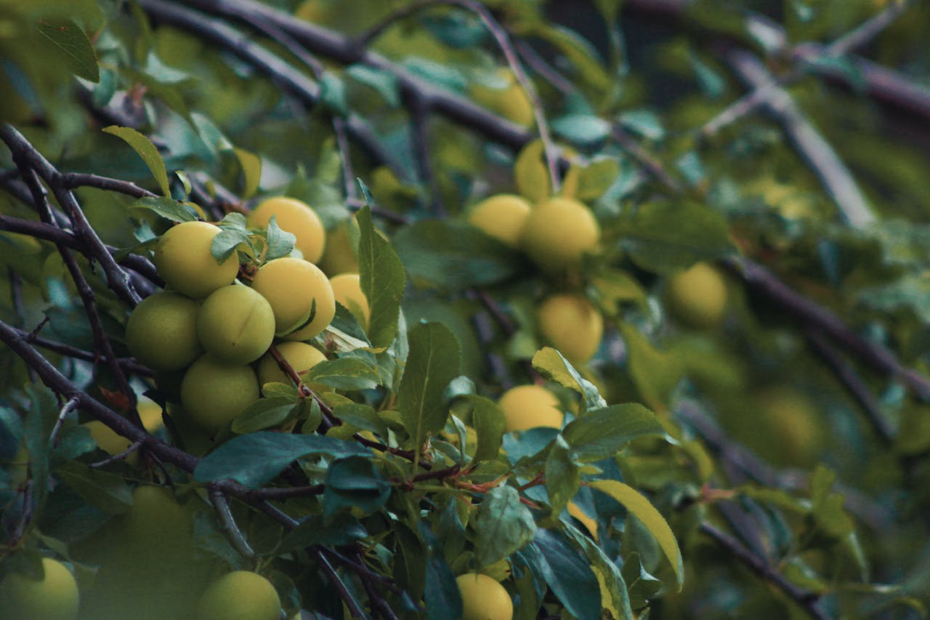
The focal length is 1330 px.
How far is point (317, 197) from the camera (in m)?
0.674
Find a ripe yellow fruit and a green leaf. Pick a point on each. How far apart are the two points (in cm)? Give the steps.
Ripe yellow fruit: pixel (192, 259), depth ≈ 49.7 cm
Green leaf: pixel (268, 455), depth ≈ 47.9 cm
Offset in the image plane ≈ 7.7 cm
Depth offset = 49.7 - 47.9 = 1.8 cm
Straight-line distance = sqrt(offset in the image plane^2 + depth offset^2) = sqrt(7.7^2 + 1.8^2) = 7.9 cm
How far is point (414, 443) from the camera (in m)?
0.508
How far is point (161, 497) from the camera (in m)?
0.523
